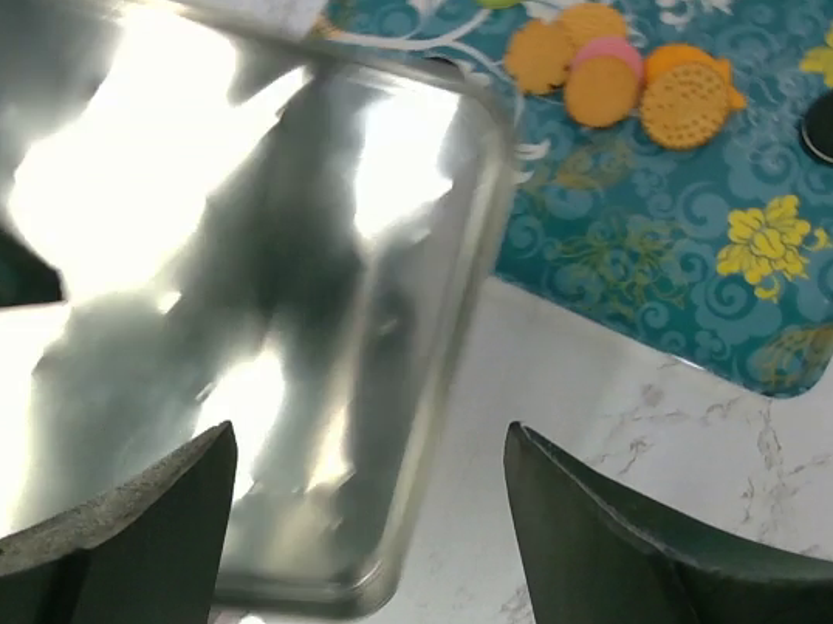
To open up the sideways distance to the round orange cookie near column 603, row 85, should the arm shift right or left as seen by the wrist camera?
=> left
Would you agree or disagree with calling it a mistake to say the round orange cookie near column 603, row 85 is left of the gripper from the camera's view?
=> agree
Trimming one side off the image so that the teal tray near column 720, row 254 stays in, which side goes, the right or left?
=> left
